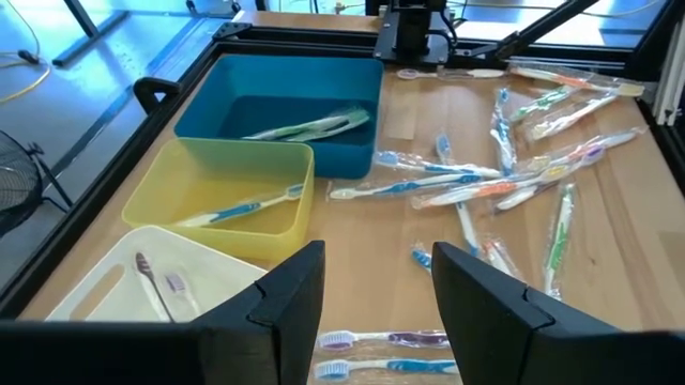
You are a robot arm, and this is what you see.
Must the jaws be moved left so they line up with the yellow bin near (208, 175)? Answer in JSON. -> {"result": true}
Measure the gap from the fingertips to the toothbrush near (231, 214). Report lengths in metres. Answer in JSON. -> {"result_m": 0.334}
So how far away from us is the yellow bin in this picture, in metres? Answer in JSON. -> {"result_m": 0.458}
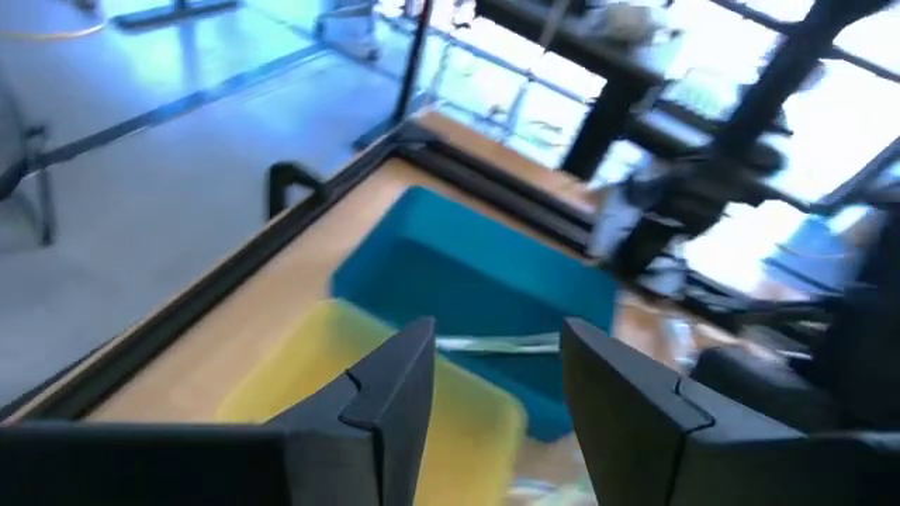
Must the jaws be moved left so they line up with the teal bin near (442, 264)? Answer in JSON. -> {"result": true}
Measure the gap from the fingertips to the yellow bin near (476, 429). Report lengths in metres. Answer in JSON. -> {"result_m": 0.306}
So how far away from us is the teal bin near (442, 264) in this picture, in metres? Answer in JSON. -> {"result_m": 0.520}
